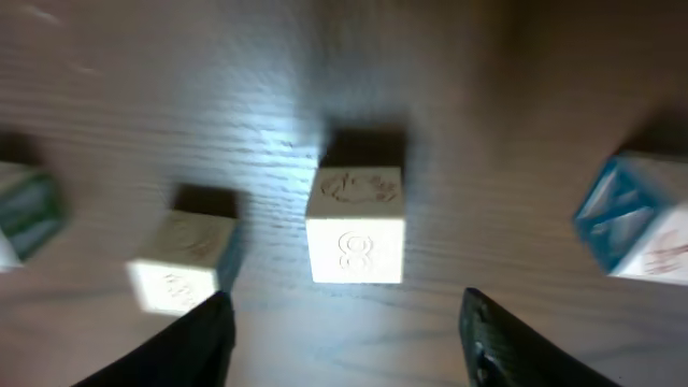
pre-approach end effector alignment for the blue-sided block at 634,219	3.5 inches to the right; 0.8 inches up.
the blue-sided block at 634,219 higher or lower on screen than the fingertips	Higher.
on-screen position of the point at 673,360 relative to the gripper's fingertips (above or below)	Below.
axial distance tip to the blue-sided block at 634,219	0.8 inches.
